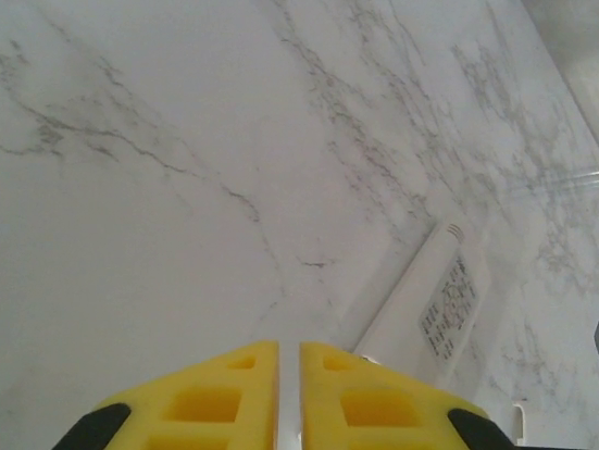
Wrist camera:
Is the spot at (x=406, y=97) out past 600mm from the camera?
no
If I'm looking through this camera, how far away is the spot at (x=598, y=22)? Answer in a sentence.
It's about 492mm away.
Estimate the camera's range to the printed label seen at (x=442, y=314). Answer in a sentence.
The camera is 230mm from the printed label seen at (x=442, y=314).
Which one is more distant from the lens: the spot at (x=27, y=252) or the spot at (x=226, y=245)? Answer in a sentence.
It would be the spot at (x=226, y=245).
